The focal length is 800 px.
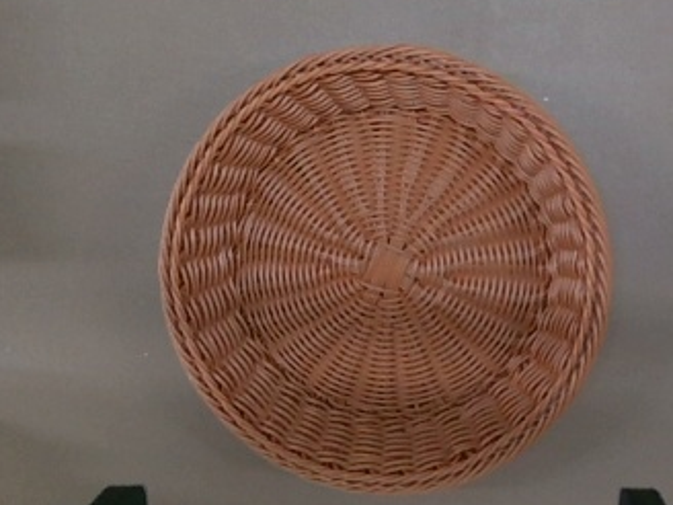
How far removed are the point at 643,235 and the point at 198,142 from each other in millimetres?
308

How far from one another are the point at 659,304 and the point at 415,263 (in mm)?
176

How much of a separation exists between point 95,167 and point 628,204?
381 mm

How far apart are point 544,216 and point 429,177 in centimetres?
8.3

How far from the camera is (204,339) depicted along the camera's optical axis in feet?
1.822

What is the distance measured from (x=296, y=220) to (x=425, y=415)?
0.165 m

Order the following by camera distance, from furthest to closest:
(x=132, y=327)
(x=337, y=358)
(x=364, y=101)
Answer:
(x=132, y=327) → (x=337, y=358) → (x=364, y=101)

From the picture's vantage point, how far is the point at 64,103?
59.8cm

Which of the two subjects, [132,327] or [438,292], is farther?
[132,327]

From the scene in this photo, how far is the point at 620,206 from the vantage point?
535 mm

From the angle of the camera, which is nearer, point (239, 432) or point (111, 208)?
point (239, 432)

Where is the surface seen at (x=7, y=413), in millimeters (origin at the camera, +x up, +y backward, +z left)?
(-121, -637, 244)

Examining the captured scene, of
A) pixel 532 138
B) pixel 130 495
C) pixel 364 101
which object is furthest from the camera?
pixel 364 101

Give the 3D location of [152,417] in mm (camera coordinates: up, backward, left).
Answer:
(-123, -617, 134)

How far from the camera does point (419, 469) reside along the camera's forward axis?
533mm

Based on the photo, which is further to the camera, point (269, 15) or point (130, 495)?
point (269, 15)

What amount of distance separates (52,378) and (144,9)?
27.9 centimetres

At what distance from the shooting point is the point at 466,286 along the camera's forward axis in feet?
1.802

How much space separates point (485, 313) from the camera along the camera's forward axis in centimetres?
54.9

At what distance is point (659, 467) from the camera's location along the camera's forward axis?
55.3cm

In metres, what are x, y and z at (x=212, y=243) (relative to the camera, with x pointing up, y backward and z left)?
(0.007, -0.561, 0.083)

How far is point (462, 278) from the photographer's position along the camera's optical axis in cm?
54.9

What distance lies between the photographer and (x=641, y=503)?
13.0 centimetres
